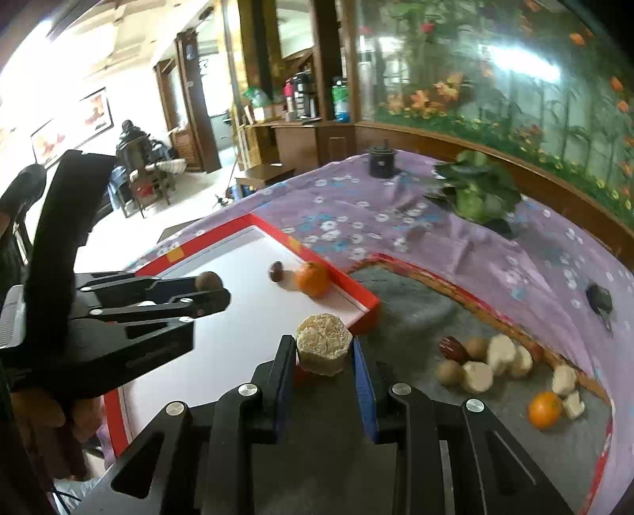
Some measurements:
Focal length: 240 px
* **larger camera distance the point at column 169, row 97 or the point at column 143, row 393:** the point at column 169, row 97
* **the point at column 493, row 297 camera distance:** 0.22 m
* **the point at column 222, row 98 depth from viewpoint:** 3.10 m
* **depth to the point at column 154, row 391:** 0.17 m
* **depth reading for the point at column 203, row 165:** 3.11 m
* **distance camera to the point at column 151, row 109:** 2.73 m
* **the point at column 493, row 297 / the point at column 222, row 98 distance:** 4.69 m
